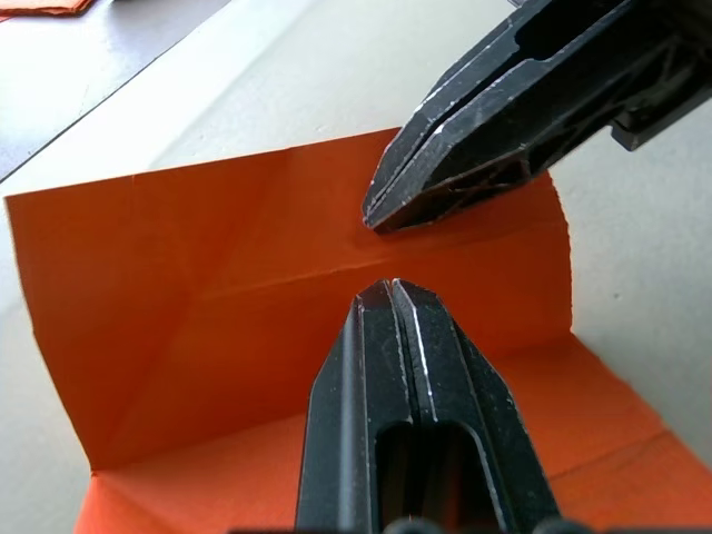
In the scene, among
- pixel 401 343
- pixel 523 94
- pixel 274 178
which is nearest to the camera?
pixel 401 343

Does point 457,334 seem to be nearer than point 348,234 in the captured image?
Yes

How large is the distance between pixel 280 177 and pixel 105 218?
42 millimetres

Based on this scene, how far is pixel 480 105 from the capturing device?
0.309 ft

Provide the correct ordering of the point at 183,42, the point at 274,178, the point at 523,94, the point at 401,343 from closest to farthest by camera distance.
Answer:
the point at 401,343
the point at 523,94
the point at 274,178
the point at 183,42

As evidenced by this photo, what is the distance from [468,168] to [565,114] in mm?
22

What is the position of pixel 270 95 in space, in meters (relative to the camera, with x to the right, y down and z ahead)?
(-0.044, -0.087, 0.225)

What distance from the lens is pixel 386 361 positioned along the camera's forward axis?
65 mm

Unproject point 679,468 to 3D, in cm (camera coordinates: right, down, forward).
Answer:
(7.9, 5.0, 10.6)

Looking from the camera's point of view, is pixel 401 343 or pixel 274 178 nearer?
pixel 401 343

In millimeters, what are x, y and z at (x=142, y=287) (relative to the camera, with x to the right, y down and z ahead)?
(-50, 5, 101)

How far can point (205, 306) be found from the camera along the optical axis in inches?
4.14

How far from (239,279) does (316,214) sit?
0.026 meters

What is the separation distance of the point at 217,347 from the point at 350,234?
44 millimetres

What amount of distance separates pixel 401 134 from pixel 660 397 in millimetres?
100

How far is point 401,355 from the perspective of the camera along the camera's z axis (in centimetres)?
6.7

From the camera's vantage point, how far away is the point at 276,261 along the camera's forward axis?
0.363 ft

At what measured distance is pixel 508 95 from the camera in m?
0.091

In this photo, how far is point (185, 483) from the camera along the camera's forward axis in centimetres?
10.0

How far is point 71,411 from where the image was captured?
0.100 metres

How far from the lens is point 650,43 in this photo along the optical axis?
0.086 m
